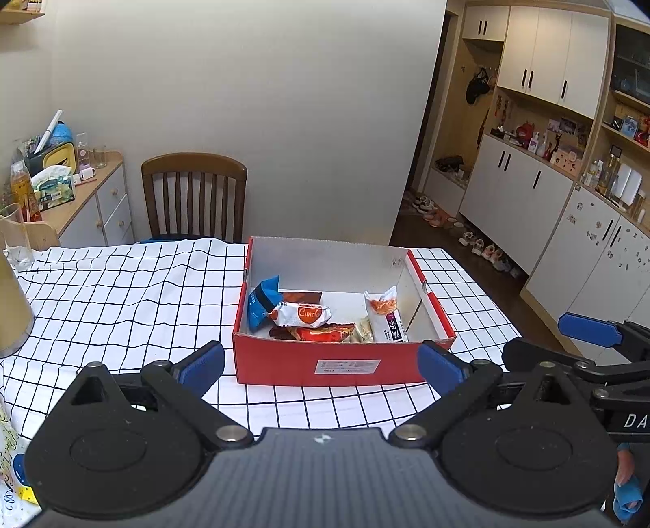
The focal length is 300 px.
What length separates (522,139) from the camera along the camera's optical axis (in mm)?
2001

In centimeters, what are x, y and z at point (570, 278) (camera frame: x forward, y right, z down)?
(149.5, 164.4, 5.2)

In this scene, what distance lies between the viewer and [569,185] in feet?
4.74

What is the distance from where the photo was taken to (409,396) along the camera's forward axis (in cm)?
39.9

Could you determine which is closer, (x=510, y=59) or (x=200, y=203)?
(x=200, y=203)

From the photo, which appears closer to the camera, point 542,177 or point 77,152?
point 77,152

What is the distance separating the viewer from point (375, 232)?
1536 millimetres

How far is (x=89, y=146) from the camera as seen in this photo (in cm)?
85.5

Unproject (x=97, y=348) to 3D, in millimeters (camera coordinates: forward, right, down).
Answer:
(364, -343, 119)

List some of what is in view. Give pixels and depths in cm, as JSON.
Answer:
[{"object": "checked desk", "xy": [122, 293], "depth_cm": 46.3}, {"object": "blue packet", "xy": [260, 303], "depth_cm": 43.9}, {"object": "red wrapper", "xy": [325, 333], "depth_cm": 39.3}, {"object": "white stick pack", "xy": [386, 315], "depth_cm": 41.7}, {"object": "white-and-orange wrapped cake", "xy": [301, 315], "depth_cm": 38.6}, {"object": "red box", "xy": [345, 366], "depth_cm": 36.3}]

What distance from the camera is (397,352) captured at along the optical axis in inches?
13.84

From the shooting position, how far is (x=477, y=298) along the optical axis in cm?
61.1

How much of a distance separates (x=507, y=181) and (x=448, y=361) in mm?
2465

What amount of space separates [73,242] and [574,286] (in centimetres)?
246.9

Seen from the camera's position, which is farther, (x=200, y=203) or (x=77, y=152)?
(x=200, y=203)

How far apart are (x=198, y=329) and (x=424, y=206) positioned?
9.093ft

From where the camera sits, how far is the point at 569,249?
59.00 inches

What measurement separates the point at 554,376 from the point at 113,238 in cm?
118.2
